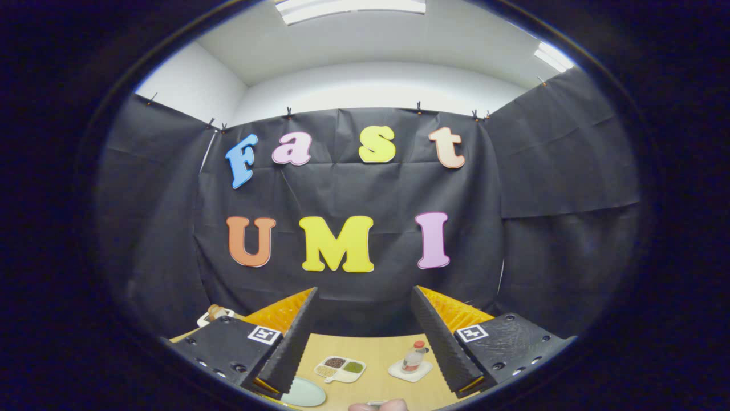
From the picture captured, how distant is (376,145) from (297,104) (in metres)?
0.764

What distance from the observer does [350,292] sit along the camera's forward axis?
76.8 centimetres

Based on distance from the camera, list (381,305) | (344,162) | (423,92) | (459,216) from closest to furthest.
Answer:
(381,305)
(459,216)
(344,162)
(423,92)

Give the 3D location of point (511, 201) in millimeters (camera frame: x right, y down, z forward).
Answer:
(714, -39, 722)

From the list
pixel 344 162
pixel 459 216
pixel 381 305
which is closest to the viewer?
pixel 381 305

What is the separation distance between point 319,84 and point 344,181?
105.1 cm

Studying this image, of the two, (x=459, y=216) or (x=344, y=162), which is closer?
(x=459, y=216)

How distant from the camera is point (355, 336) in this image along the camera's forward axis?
2.346 ft

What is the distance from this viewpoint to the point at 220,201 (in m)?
0.821

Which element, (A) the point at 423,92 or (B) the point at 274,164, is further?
(A) the point at 423,92

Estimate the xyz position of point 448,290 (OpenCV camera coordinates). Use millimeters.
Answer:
(401, 483, 789)

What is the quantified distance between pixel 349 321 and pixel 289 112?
1408 millimetres

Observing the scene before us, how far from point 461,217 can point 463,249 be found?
0.184 metres

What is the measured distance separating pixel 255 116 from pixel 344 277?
1.496 meters

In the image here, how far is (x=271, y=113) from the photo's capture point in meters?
1.062

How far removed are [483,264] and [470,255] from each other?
0.106m

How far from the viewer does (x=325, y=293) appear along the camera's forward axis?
0.764 m

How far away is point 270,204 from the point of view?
845 millimetres

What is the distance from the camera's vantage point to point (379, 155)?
898 millimetres

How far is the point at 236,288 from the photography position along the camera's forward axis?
0.734 m

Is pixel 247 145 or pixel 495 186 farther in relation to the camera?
pixel 247 145

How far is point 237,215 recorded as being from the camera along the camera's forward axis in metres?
0.821

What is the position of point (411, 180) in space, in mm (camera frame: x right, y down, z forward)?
(200, -155, 869)
